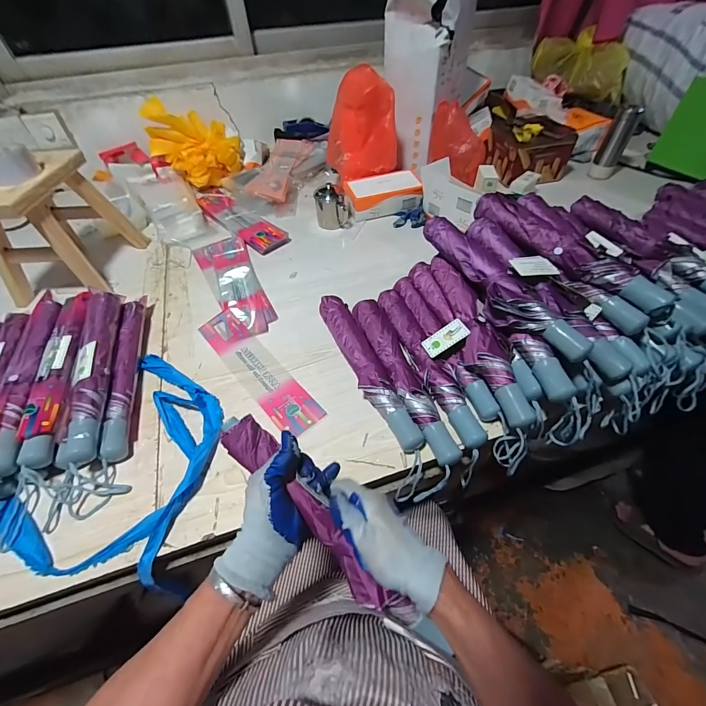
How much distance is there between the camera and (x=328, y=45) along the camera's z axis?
3.726 feet

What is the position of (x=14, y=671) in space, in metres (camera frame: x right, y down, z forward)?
(-0.914, 0.857, 0.916)

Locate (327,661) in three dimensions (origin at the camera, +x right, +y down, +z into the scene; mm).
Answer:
(-22, 265, 292)

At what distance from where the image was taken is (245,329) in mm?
675

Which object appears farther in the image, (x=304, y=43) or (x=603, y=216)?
(x=304, y=43)

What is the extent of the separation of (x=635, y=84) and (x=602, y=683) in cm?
171.7

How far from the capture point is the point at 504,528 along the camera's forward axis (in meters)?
1.097

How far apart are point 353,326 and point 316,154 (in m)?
0.771

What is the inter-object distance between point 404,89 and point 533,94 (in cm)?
47.8

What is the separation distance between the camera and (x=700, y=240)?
775 mm

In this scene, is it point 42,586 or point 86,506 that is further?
point 86,506

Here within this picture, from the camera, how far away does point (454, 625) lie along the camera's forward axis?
0.297 meters

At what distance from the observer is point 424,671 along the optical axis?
30.5cm

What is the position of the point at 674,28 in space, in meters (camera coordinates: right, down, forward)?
(1.054, -1.064, 1.112)

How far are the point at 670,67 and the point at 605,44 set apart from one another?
0.216 meters

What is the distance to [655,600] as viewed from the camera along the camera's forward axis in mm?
971

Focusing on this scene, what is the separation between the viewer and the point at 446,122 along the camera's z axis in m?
0.879

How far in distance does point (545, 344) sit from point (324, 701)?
48.0 cm

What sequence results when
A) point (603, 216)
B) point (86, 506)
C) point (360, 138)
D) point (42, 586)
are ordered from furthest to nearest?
1. point (360, 138)
2. point (603, 216)
3. point (86, 506)
4. point (42, 586)

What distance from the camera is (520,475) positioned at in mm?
1141

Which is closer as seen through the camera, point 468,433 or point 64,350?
point 468,433

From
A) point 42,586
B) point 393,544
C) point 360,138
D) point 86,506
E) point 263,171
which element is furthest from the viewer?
point 263,171

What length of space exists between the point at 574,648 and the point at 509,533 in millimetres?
291
